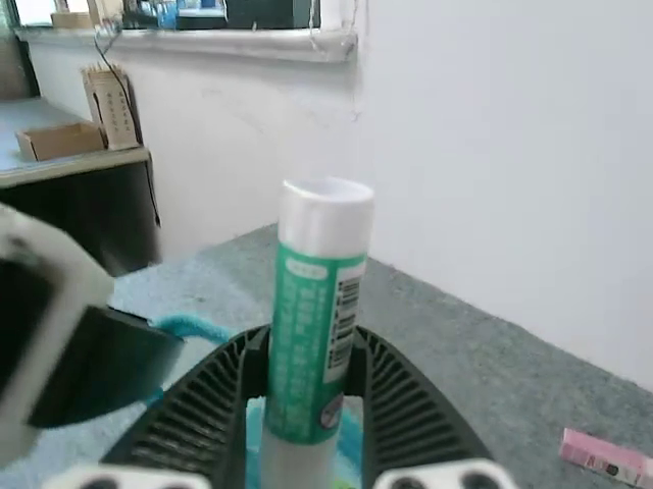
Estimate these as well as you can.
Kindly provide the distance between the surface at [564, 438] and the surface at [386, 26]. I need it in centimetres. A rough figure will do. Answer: 45 centimetres
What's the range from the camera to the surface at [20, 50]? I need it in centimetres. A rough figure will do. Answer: 175 centimetres
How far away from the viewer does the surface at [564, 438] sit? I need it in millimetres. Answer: 380 millimetres
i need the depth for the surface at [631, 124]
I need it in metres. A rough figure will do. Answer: 0.38 metres
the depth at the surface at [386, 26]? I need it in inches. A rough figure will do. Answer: 21 inches
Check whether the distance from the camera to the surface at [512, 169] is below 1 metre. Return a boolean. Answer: True
